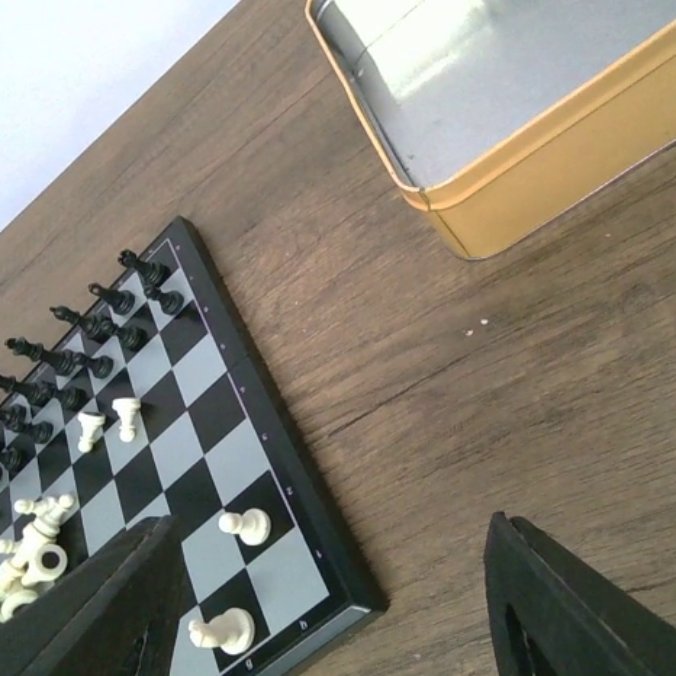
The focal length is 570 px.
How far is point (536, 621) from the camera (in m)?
0.08
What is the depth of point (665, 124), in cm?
21.9
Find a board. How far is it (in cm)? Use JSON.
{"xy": [218, 448], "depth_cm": 29.0}
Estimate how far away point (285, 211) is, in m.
0.35
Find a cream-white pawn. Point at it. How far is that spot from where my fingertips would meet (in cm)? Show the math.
Where the fingertips would meet: pixel (332, 552), depth ≈ 9.5 cm
Cream-white pawn: pixel (254, 525), depth ≈ 25.0 cm
Forward = object depth − fingertip depth = 25.0 − 9.5 = 15.5 cm
Right of the fingertips ≈ -3.2 cm
Down from the fingertips ≈ 4.4 cm
Total distance = √(forward² + right² + down²) = √(15.5² + (-3.2)² + 4.4²) = 16.4 cm
